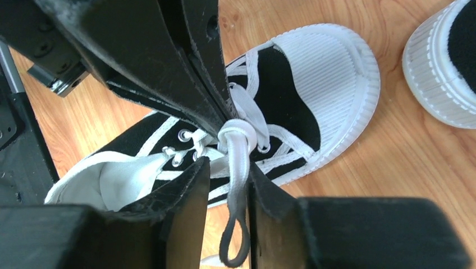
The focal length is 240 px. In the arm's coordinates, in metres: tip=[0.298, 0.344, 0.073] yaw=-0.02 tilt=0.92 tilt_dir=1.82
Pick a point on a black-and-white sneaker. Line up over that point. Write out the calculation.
Black-and-white sneaker: pixel (305, 78)
Spot straight below the gripper: (229, 161)
Error right in the picture ≈ 0.046 m
Error up in the picture ≈ 0.052 m
Picture right, in the arm's axes = (cos(yaw), sin(yaw)) = (cos(-0.02), sin(-0.02)) = (1.000, -0.020)
Picture up, in the arm's axes = (-sin(yaw), cos(yaw)) = (0.020, 1.000)
Move = error right · picture right + error up · picture up = 0.046 · (1.000, -0.020) + 0.052 · (0.020, 1.000) = (0.047, 0.051) m
Goal = tip + move = (0.298, 0.344) + (0.047, 0.051) = (0.345, 0.395) m
Length of the move = √(0.047² + 0.051²) = 0.069 m
Lined up before the move (within 0.02 m)? 0.069 ≥ 0.02, so no
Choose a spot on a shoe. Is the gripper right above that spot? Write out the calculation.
Shoe: pixel (440, 52)
Spot straight below the gripper: (229, 161)
Error right in the picture ≈ 0.112 m
Error up in the picture ≈ 0.058 m
Picture right, in the arm's axes = (cos(yaw), sin(yaw)) = (cos(-0.02), sin(-0.02)) = (1.000, -0.020)
Picture up, in the arm's axes = (-sin(yaw), cos(yaw)) = (0.020, 1.000)
Move = error right · picture right + error up · picture up = 0.112 · (1.000, -0.020) + 0.058 · (0.020, 1.000) = (0.113, 0.056) m
Goal = tip + move = (0.298, 0.344) + (0.113, 0.056) = (0.411, 0.400) m
Length of the move = √(0.113² + 0.056²) = 0.126 m
Lined up (within 0.02 m)? 0.126 ≥ 0.02, so no
